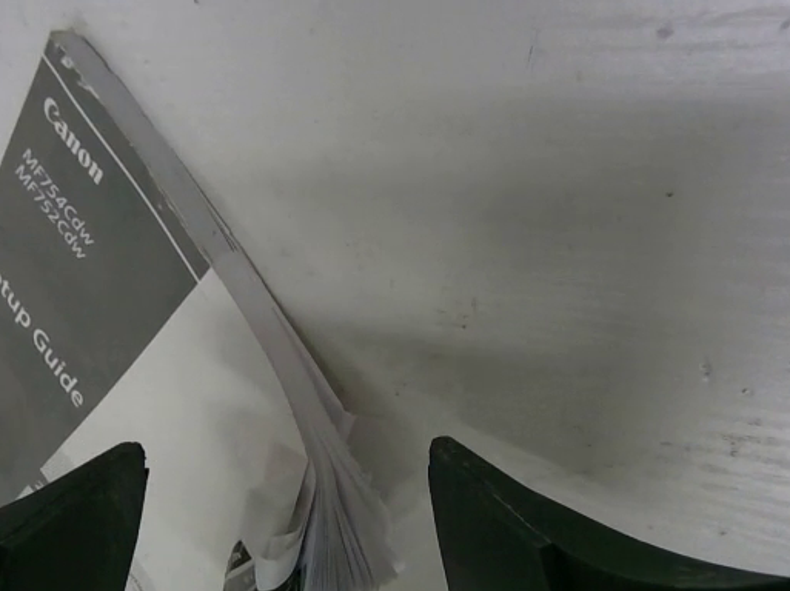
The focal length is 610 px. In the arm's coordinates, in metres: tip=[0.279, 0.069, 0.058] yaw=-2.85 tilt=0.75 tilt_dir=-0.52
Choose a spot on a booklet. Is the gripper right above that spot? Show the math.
Booklet: at (111, 316)
Going straight down, the gripper lands at: (323, 425)
Gap right in the image: about -0.093 m
Gap up in the image: about 0.015 m
Image right, in the arm's axes = (cos(yaw), sin(yaw)) = (cos(-2.85), sin(-2.85)) = (-0.958, -0.287)
Image up, in the arm's axes = (-sin(yaw), cos(yaw)) = (0.287, -0.958)
Move = gap right * image right + gap up * image up = -0.093 * (-0.958, -0.287) + 0.015 * (0.287, -0.958) = (0.093, 0.012) m
New position = tip + move = (0.279, 0.069) + (0.093, 0.012) = (0.372, 0.081) m
Distance to move = sqrt(0.093^2 + 0.012^2) = 0.094 m
Lined up (within 0.02 m)? 0.094 >= 0.02, so no
